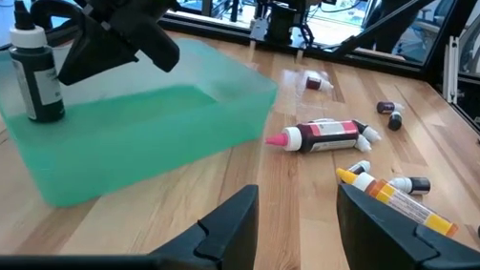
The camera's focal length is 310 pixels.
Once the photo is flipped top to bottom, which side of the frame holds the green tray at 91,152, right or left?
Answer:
Left.
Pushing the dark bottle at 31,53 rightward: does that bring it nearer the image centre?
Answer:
Yes.
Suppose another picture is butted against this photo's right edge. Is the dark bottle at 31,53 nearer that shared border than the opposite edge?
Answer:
No.
